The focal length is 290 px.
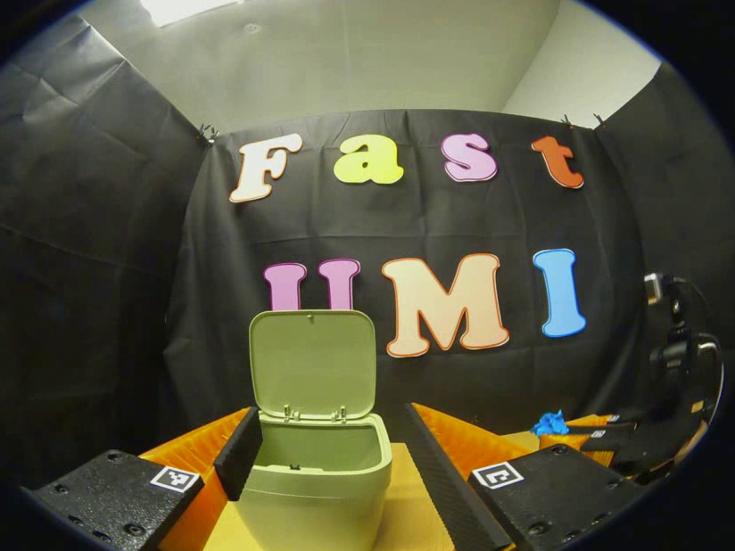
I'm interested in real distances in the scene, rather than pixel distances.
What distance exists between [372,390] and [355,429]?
75 millimetres

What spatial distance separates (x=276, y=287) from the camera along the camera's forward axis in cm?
80.9

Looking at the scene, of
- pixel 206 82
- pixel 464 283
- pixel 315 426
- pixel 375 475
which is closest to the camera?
pixel 375 475

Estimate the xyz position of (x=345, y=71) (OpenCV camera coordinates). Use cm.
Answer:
(-9.8, -172.7, 160.5)

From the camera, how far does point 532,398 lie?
68.0 cm

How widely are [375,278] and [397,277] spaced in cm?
6.1

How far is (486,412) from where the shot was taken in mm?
692

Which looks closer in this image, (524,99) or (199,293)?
(199,293)

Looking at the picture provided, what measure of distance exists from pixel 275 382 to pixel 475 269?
609mm

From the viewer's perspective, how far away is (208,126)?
0.892m

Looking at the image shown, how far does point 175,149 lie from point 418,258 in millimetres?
908

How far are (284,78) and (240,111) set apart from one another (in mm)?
566

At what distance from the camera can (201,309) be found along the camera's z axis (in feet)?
2.725

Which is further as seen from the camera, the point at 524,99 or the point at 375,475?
the point at 524,99

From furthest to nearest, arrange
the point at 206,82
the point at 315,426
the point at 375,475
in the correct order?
the point at 206,82
the point at 315,426
the point at 375,475

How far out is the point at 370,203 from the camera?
831mm

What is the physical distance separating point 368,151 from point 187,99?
2.033m

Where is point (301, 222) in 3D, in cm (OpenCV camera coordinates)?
(-19.9, -18.4, 83.4)

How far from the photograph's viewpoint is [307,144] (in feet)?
2.945

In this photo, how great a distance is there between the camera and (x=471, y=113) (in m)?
0.867

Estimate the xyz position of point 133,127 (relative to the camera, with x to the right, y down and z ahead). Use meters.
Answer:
(-0.653, -0.501, 0.501)

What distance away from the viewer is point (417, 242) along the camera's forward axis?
792mm

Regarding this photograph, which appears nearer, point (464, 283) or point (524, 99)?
point (464, 283)
